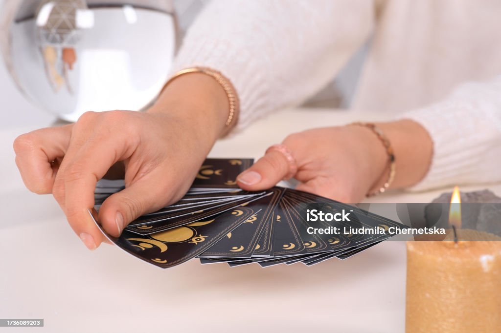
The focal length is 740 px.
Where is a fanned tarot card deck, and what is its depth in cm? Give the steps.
Position in the image: (244, 223)
Edges: (94, 218), (404, 226)
Span in pixels = √((404 − 94)² + (226 − 218)²) = 310 px
True span ≈ 20.2 cm
Depth = focal length × true span ÷ span in pixels = 740 × 20.2 ÷ 310 = 48.2 cm
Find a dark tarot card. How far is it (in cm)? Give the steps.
Position in the image: (179, 238)
Edges: (122, 249), (253, 213)
Span in pixels = √((253 − 122)² + (249 − 213)²) = 136 px
True span ≈ 8.4 cm
Depth = focal length × true span ÷ span in pixels = 740 × 8.4 ÷ 136 = 45.7 cm
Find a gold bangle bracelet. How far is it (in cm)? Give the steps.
Position in the image: (223, 85)
Edges: (187, 68), (237, 112)
Span in pixels = √((237 − 187)² + (112 − 68)²) = 67 px
True span ≈ 6.1 cm
Depth = focal length × true span ÷ span in pixels = 740 × 6.1 ÷ 67 = 67.4 cm
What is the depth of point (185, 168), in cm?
53.2
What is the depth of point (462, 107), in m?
0.702
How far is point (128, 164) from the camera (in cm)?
50.7
